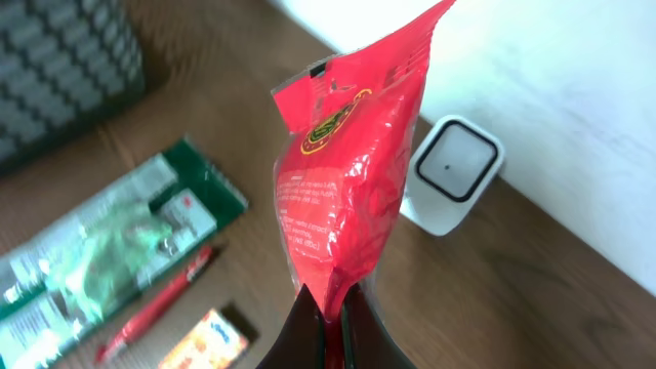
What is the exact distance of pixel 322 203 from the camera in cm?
7.7

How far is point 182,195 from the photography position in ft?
1.354

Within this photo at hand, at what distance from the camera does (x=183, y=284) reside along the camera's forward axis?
1.214 ft

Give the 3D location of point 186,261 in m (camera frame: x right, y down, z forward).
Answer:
(-0.164, 0.093, 0.392)

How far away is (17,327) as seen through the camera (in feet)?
1.128

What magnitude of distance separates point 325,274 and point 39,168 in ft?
1.676

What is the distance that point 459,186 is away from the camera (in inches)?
14.83

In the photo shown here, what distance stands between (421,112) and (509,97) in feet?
0.456

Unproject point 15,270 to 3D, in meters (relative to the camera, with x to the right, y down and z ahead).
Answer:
(-0.343, 0.097, 0.366)

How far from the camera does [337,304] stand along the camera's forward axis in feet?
0.247

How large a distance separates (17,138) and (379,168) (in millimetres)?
485

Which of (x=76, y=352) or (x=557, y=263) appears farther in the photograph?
(x=557, y=263)

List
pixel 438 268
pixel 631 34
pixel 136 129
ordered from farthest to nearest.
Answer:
pixel 136 129, pixel 438 268, pixel 631 34

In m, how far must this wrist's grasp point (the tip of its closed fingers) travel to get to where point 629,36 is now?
0.327

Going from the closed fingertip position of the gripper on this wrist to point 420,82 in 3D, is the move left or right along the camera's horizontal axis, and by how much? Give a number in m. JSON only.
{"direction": "right", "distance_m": 0.021}

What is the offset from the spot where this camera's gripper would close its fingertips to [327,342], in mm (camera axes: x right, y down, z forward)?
(1, -3, -29)

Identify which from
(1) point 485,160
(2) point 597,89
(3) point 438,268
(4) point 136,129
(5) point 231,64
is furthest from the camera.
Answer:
(5) point 231,64

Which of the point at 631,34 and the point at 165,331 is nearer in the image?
the point at 631,34

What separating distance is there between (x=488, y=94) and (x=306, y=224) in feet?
1.252

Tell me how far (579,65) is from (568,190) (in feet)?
0.543

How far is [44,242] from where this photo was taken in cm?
37.9

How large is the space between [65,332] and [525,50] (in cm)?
55.0

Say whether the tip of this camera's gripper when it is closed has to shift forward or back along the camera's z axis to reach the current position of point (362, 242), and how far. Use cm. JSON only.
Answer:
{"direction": "back", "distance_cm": 2.0}

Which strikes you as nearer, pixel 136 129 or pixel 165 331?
pixel 165 331

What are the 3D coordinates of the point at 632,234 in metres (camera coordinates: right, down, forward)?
(0.350, 0.058, 0.375)

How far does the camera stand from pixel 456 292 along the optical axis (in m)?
0.406

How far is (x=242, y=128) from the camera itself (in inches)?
18.50
